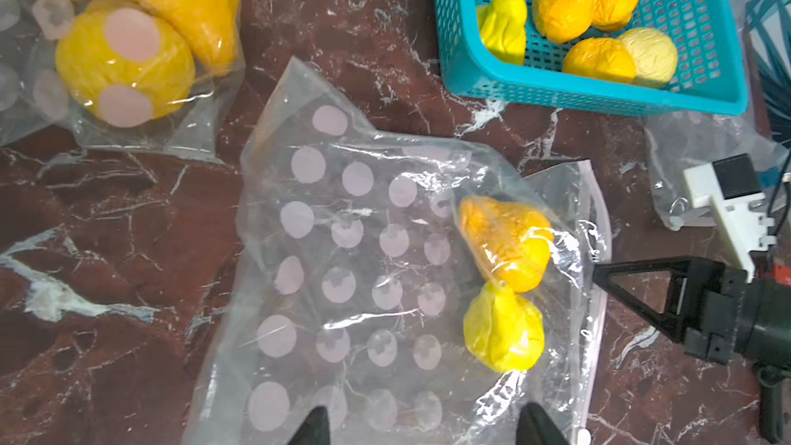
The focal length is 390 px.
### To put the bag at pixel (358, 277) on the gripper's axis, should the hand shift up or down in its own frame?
In the gripper's own frame, the vertical direction toward the bag at pixel (358, 277) is down.

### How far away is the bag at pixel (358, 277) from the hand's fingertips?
Right now, the bag at pixel (358, 277) is 22.7 centimetres from the gripper tips.

